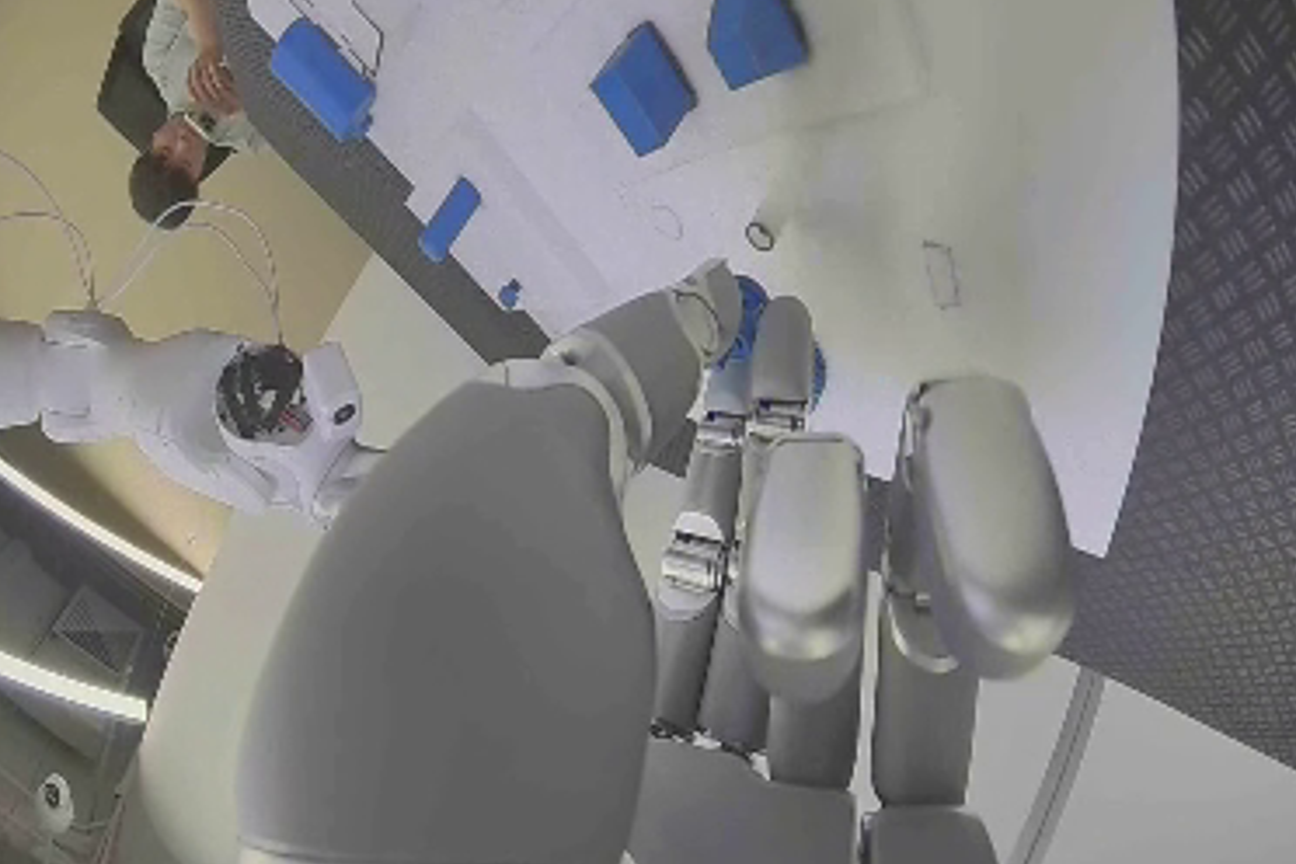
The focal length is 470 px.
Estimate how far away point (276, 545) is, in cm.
121.4
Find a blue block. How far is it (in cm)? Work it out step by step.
Position in the image: (642, 85)
Opposite edges: (617, 49), (672, 130)
Size in pixels = sqrt((672 - 617)**2 + (130 - 49)**2) = 98 px
True size ~ 2.1 cm
Depth = focal length * true size / size in pixels = 470 * 2.1 / 98 = 10.1 cm
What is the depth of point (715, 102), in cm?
10.7
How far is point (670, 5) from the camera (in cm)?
9.1
